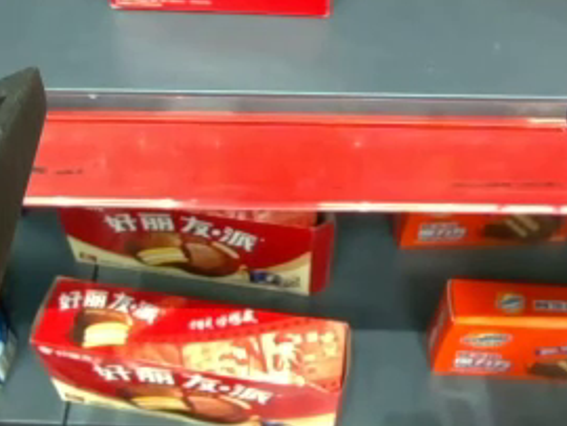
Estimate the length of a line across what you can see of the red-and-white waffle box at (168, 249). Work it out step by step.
Physical span ≈ 26.5 cm
Opposite edges: (71, 248), (329, 253)
Span in pixels = √((329 - 71)² + (253 - 248)²) = 258 px
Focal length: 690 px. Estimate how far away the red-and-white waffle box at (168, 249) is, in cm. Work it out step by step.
Depth = focal length · physical span / span in pixels = 690 · 26.5 / 258 = 70.9 cm
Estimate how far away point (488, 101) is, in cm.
29.6
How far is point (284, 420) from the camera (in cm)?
57.6
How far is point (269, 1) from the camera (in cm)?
32.7
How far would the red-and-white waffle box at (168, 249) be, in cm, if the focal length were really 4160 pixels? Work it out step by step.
Depth = focal length · physical span / span in pixels = 4160 · 26.5 / 258 = 427.3 cm
